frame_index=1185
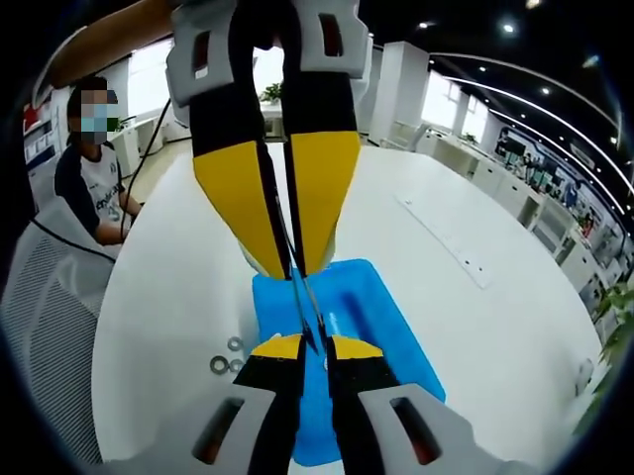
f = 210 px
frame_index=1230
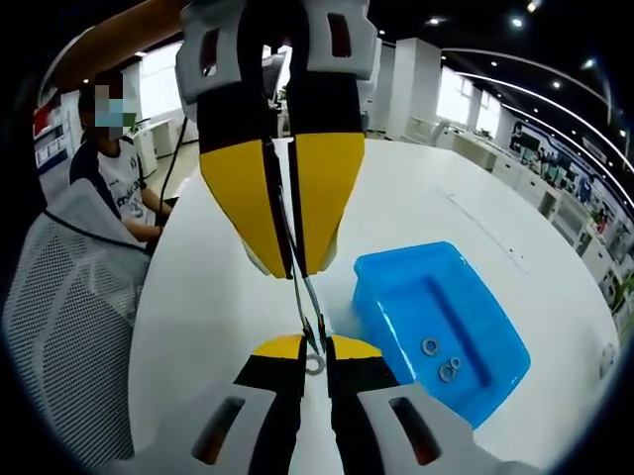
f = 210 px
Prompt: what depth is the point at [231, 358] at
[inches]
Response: 5.8 inches

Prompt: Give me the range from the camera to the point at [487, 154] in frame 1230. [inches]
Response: 77.4 inches

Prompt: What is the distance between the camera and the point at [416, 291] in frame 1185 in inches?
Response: 10.2 inches

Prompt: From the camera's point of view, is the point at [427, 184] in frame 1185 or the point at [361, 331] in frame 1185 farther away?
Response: The point at [427, 184] in frame 1185

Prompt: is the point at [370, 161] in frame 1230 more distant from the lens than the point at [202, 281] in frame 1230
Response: Yes

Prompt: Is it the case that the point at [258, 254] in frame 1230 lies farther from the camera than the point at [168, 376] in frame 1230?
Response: No

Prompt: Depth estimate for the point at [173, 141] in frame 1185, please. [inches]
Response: 128.1 inches

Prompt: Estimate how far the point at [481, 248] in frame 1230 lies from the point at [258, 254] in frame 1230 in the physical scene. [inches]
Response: 14.4 inches

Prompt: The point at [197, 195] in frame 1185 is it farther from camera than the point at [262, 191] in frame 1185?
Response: Yes

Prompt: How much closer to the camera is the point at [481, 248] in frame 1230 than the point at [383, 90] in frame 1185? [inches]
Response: 111.9 inches

